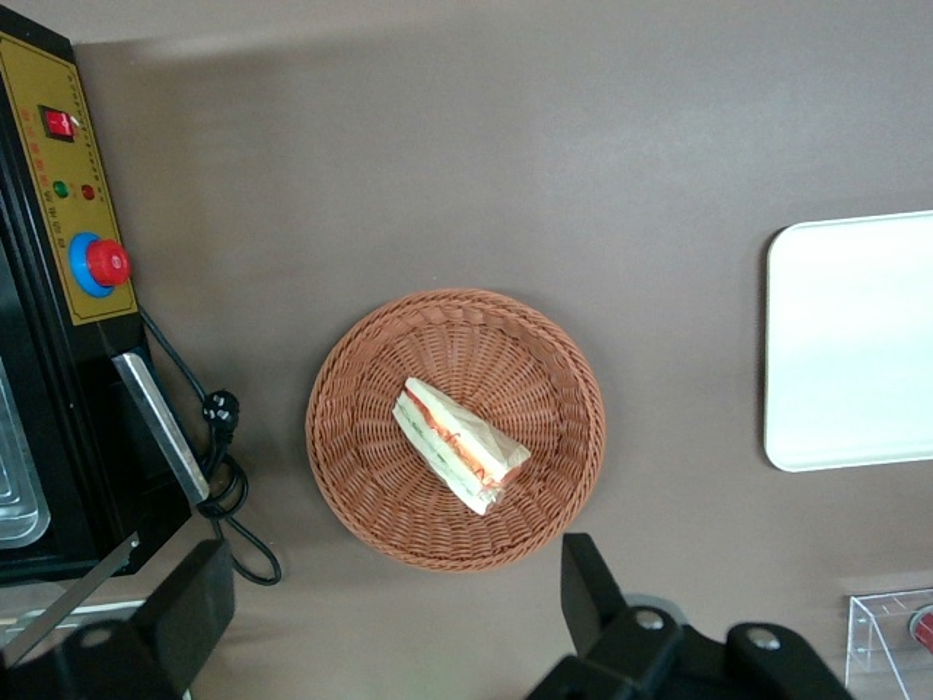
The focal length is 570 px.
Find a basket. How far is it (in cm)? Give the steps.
Pixel: (365, 481)
Endpoints: (305, 430), (605, 430)
Size in pixels = 605 - 305 = 300 px
True size ~ 29.2 cm
Depth = focal length * true size / size in pixels = 570 * 29.2 / 300 = 55.5 cm
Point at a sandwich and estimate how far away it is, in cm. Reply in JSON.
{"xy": [459, 445], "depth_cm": 51.3}
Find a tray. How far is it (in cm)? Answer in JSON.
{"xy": [853, 343], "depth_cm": 58.8}
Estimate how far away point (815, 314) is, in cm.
58.1
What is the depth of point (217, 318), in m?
0.583
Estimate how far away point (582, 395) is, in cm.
54.3
